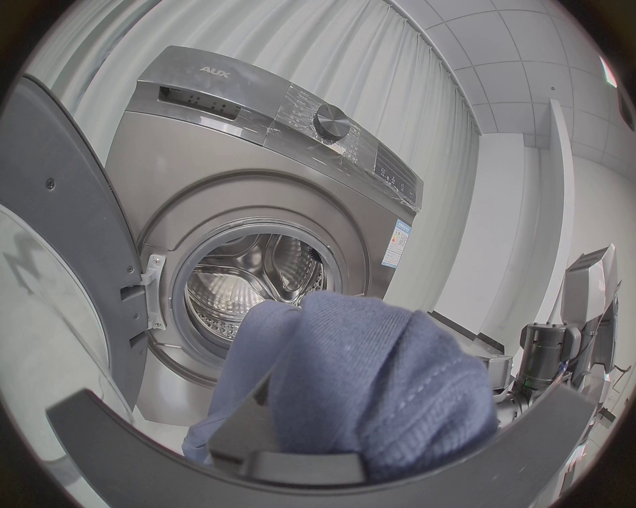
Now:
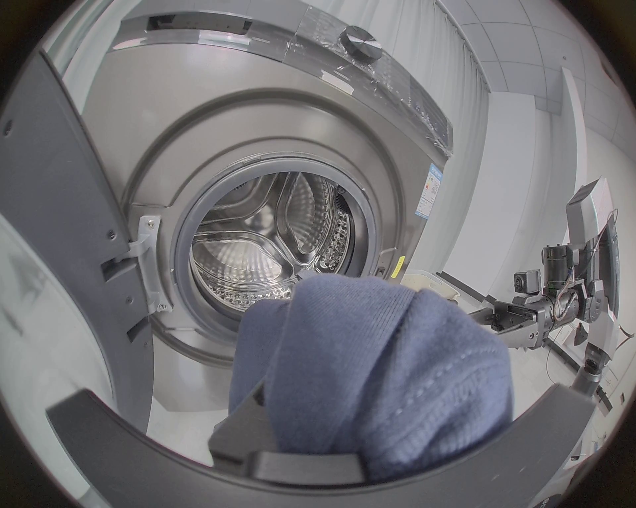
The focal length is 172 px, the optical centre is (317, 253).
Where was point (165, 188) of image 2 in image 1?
[172, 236]
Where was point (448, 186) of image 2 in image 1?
[436, 229]
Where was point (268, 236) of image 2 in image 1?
[256, 274]
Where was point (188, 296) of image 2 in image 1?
[180, 319]
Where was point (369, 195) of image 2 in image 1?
[335, 252]
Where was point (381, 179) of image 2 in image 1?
[346, 237]
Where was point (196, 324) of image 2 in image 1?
[183, 343]
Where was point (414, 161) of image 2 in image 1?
[379, 220]
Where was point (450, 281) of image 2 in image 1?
[441, 320]
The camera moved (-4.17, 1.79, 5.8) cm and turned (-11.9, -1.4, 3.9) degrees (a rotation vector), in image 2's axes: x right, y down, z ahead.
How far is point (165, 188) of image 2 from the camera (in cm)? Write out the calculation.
In image 1: (172, 236)
Lens distortion: too large to triangulate
Estimated depth ≈ 13.6 cm
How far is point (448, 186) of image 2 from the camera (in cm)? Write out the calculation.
In image 1: (436, 229)
Lens distortion: too large to triangulate
Estimated depth ≈ 132.5 cm
